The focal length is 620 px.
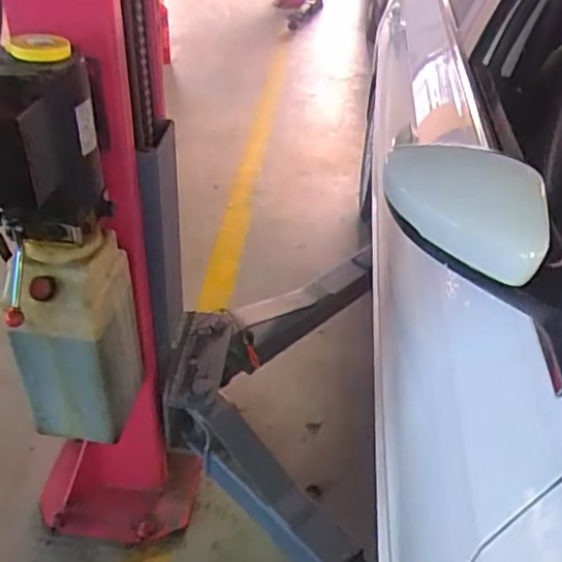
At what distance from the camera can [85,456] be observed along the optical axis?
167.6 cm

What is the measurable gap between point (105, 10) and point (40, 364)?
0.625 m

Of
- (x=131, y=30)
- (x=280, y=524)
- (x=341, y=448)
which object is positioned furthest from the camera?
(x=341, y=448)

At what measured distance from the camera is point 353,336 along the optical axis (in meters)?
2.303

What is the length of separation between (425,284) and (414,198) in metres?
1.218

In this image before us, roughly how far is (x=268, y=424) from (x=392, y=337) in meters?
0.487

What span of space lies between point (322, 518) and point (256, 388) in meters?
0.754

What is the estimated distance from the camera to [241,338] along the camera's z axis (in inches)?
69.58

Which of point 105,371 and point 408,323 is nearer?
point 105,371

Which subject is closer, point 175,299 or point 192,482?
point 175,299

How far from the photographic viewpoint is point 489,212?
2.282ft

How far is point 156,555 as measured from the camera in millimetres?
1572

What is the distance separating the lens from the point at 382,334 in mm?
2059

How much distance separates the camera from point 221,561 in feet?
5.114

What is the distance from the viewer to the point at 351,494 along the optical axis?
70.09 inches

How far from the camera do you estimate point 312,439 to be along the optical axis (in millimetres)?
1957

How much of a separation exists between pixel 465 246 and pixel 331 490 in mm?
1270

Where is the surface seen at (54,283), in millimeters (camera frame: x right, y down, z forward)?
(-371, 4, 1011)

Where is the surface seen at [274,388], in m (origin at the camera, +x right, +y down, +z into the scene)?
(-0.023, 0.361, 2.089)

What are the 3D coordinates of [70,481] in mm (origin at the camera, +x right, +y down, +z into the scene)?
(-563, 538, 1665)

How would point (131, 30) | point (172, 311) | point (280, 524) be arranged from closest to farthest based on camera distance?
1. point (131, 30)
2. point (280, 524)
3. point (172, 311)

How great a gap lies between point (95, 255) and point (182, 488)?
2.864 feet

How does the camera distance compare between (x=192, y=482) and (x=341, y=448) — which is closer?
(x=192, y=482)
